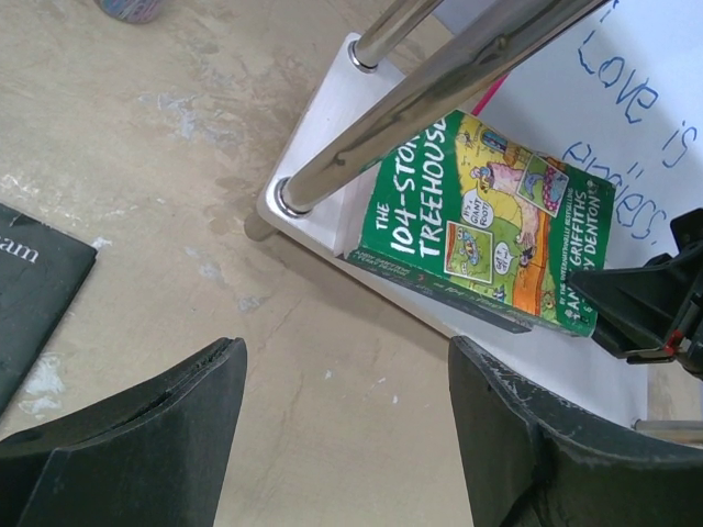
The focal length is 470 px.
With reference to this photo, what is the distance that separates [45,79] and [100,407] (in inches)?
12.36

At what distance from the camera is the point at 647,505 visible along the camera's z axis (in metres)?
0.047

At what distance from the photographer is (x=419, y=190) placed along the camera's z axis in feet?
1.049

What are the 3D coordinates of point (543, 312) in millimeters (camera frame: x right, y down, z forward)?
(137, 35, 331)

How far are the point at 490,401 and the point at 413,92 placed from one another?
0.158 meters

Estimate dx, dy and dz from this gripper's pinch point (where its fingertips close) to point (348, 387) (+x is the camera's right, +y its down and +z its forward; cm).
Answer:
(0.0, 7.6, 24.2)

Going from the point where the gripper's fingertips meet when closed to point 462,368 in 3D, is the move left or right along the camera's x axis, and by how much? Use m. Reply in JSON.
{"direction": "right", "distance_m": 0.031}

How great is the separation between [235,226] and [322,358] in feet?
0.410

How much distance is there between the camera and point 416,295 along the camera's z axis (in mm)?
365

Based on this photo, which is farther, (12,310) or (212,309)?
(212,309)

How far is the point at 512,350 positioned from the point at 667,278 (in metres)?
0.137

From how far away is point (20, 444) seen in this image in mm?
71

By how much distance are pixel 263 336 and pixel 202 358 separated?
0.243 m

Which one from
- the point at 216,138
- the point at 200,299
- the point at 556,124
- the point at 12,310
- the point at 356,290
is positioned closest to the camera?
the point at 12,310

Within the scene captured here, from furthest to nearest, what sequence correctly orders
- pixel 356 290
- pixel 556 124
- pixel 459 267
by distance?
pixel 556 124, pixel 356 290, pixel 459 267

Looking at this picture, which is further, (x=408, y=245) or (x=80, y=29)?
(x=80, y=29)

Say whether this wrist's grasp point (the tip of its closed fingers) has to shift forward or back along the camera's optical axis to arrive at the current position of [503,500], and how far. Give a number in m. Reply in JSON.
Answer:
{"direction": "back", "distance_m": 0.060}

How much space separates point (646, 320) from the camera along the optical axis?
0.337 metres

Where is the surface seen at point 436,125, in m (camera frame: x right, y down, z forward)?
(0.061, -0.099, 0.337)

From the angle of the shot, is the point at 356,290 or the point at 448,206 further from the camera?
the point at 356,290

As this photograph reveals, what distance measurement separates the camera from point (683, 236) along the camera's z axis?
0.402 m

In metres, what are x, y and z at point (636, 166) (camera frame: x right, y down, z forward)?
(0.325, -0.111, 0.522)

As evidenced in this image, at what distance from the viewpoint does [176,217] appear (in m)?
0.345

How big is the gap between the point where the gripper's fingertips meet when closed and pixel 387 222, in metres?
0.167

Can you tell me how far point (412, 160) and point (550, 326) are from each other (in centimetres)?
15.9

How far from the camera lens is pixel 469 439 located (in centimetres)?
11.6

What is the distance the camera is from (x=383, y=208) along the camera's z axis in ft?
1.006
